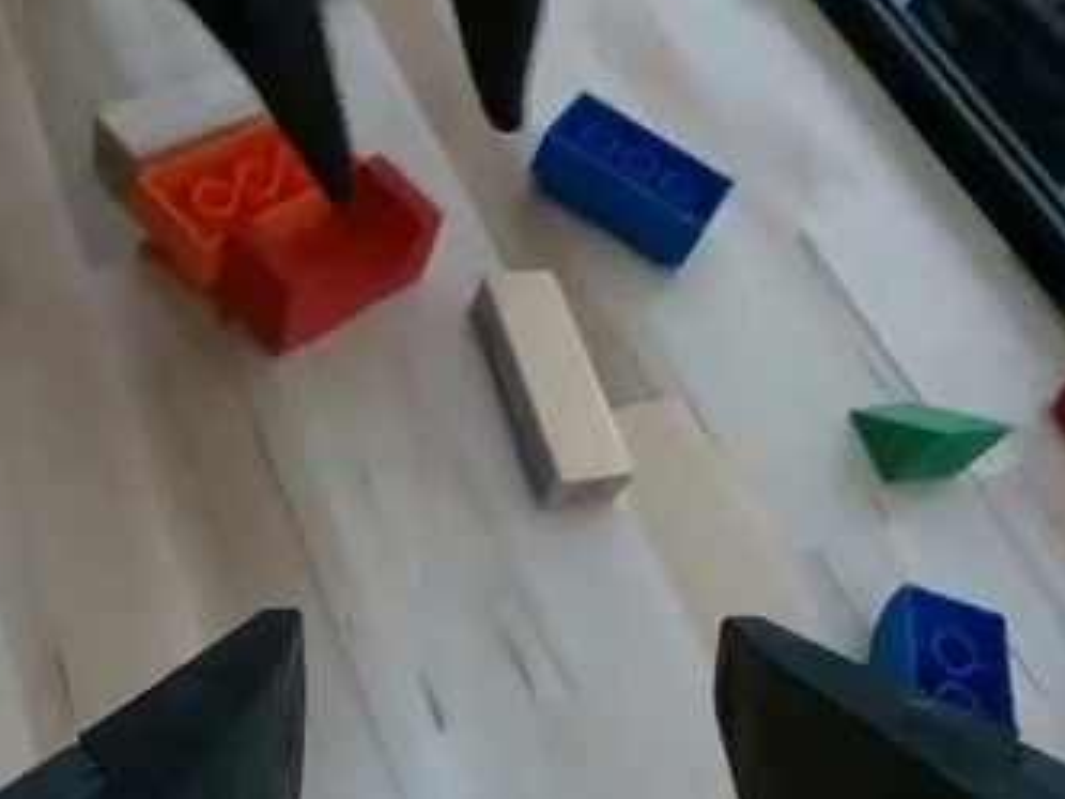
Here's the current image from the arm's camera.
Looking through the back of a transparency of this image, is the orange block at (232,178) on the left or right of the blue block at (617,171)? right
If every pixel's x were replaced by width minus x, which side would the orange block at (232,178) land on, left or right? right
